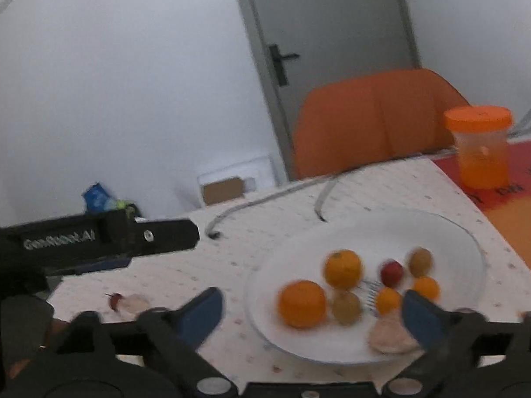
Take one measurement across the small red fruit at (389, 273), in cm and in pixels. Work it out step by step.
Physical span ≈ 2.3 cm
Edge pixels: (383, 284), (398, 262)
Apparent span = √((398 − 383)² + (284 − 262)²) = 27 px
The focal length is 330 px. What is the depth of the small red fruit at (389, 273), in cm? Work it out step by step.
Depth = focal length × physical span ÷ apparent span = 330 × 2.3 ÷ 27 = 28.1 cm
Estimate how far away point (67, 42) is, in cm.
141.0
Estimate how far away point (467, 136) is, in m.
0.395
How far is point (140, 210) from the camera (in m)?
1.894
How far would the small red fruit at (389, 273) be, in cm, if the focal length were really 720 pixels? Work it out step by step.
Depth = focal length × physical span ÷ apparent span = 720 × 2.3 ÷ 27 = 61.3 cm
